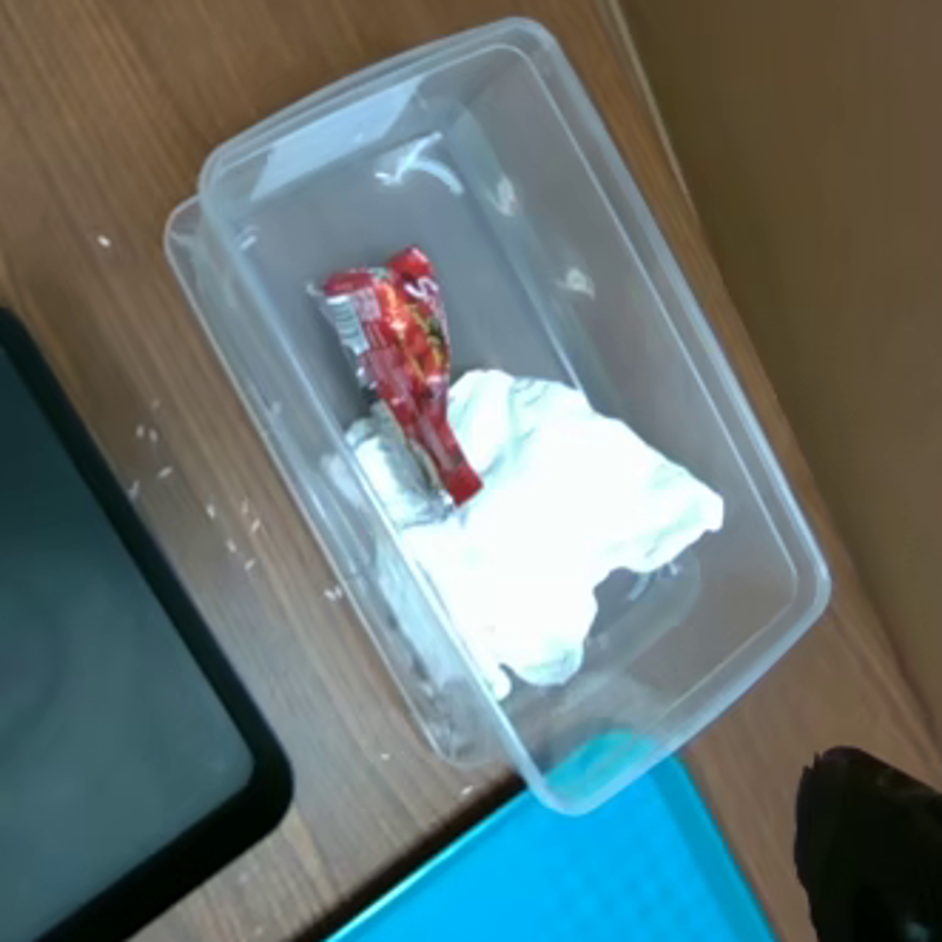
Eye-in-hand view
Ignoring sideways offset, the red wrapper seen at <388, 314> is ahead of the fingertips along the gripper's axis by 0.377 m.
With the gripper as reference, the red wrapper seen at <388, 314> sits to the right.
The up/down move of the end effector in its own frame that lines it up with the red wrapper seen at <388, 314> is 0.067 m down.
